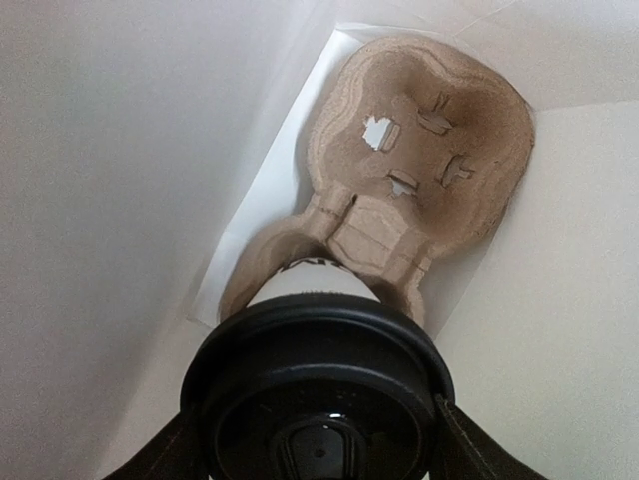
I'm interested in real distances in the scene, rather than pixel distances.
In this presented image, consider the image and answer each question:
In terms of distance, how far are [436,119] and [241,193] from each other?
137 millimetres

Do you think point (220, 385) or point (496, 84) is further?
point (496, 84)

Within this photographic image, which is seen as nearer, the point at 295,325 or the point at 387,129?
the point at 295,325

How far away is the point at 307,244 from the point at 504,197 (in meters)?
0.132

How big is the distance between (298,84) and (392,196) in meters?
0.097

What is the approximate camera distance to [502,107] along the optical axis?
0.188m

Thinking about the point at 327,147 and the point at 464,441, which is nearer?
the point at 464,441

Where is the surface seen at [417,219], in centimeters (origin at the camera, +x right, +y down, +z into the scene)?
(6.7, -1.4, 20.7)

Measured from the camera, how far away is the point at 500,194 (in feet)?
0.640

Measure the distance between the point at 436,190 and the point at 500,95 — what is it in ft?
0.261

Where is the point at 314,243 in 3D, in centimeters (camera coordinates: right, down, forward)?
(0.2, 0.1, 21.6)

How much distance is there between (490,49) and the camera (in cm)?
18.9

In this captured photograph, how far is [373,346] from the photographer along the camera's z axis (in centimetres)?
7.6

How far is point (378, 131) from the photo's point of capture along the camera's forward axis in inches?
8.23

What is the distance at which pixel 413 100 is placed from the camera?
0.667 ft

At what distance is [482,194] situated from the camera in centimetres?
19.3

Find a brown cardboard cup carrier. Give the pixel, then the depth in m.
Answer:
(419,170), 0.207 m

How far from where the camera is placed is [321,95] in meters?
0.213
